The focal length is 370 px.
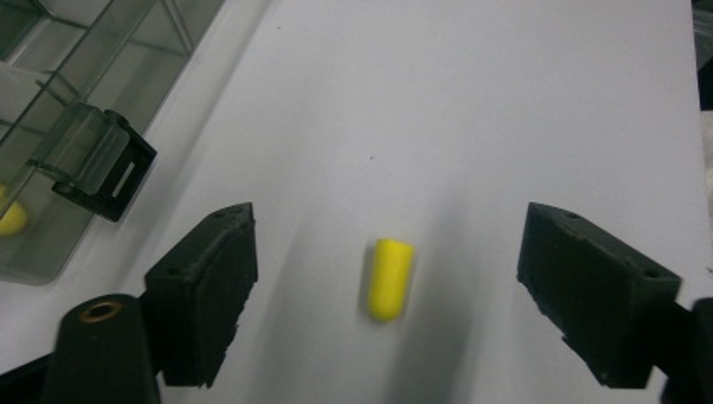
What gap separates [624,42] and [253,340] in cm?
20.6

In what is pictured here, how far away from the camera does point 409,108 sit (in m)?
0.149

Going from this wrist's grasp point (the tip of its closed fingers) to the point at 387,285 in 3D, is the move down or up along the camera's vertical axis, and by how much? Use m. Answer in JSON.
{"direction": "down", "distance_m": 0.018}

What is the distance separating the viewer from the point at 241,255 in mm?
83

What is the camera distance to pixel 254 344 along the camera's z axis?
4.53 inches

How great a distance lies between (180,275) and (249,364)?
0.064 m

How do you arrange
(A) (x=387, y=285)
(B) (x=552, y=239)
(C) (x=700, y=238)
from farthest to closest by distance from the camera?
(C) (x=700, y=238)
(A) (x=387, y=285)
(B) (x=552, y=239)

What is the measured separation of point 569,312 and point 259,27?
154mm

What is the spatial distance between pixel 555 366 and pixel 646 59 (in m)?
0.146

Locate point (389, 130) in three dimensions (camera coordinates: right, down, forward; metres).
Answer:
(0.013, -0.028, 0.144)

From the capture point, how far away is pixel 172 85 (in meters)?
0.142

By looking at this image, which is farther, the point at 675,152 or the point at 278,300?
the point at 675,152

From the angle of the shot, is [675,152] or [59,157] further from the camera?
[675,152]

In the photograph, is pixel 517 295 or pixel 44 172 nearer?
pixel 44 172

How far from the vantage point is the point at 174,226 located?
126mm

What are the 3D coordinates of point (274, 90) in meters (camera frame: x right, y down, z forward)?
(-0.033, -0.045, 0.147)

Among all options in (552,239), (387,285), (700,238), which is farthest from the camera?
(700,238)

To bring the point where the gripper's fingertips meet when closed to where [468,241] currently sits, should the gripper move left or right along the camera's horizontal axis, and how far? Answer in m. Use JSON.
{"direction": "right", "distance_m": 0.031}

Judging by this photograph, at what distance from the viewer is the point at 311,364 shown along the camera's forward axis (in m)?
0.114

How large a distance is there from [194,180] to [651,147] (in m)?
0.184

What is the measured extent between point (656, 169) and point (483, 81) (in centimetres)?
7.9

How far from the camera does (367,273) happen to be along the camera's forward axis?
125 millimetres

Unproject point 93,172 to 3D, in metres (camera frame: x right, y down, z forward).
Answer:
(-0.074, -0.008, 0.102)

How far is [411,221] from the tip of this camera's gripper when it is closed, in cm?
2.2

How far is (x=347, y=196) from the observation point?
134 mm

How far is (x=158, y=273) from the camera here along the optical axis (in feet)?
0.203

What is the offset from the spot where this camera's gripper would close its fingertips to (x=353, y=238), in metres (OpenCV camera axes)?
(-0.011, 0.005, 0.015)
